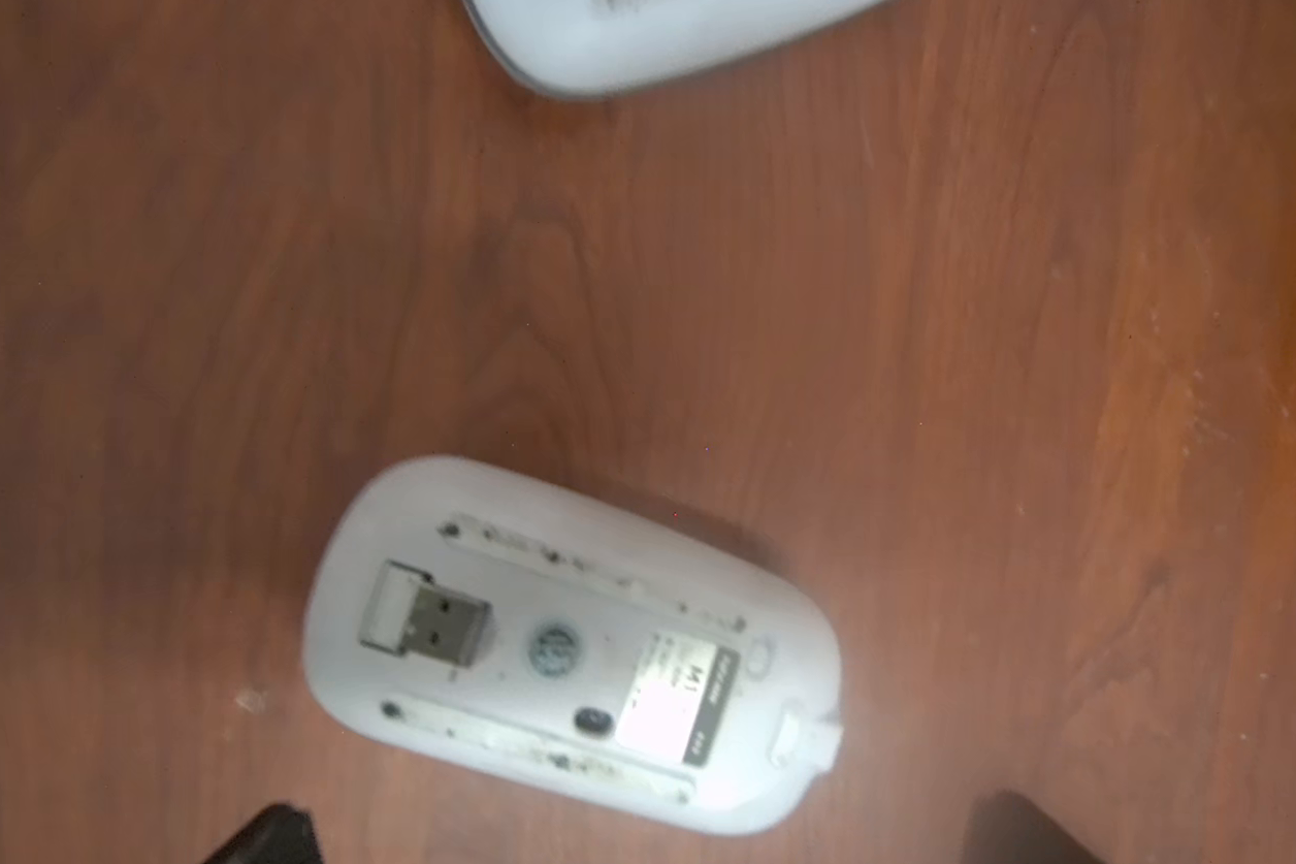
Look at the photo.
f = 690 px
(1) How long would the clean white mouse at pixel (531, 638) be if I held it up to a ruler?
Solution: 110 mm
